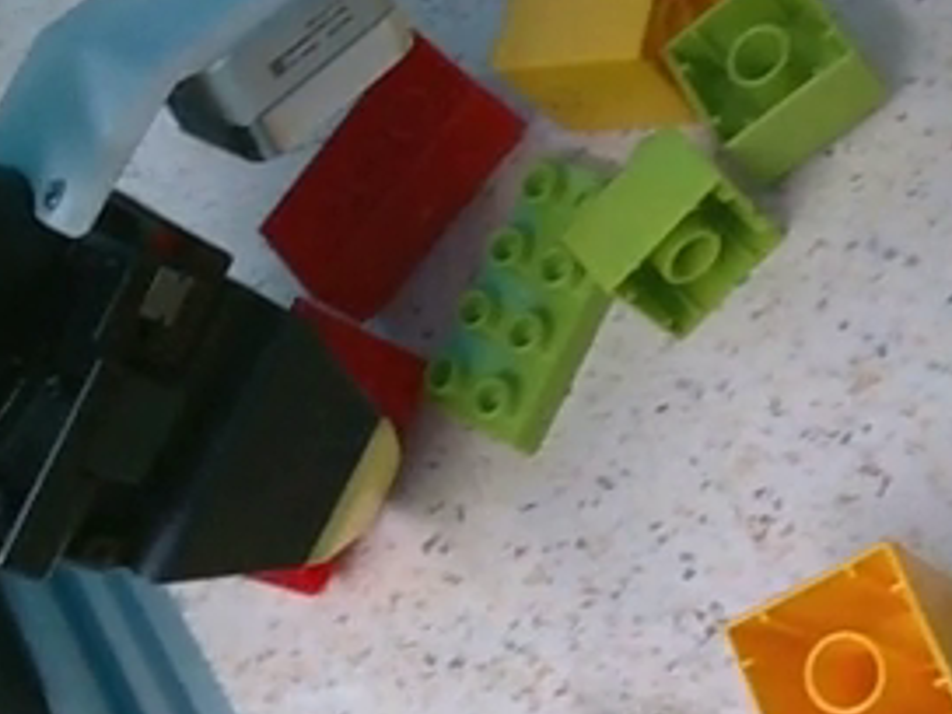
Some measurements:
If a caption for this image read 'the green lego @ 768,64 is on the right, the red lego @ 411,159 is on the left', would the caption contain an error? no
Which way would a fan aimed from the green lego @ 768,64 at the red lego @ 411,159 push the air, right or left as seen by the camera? left
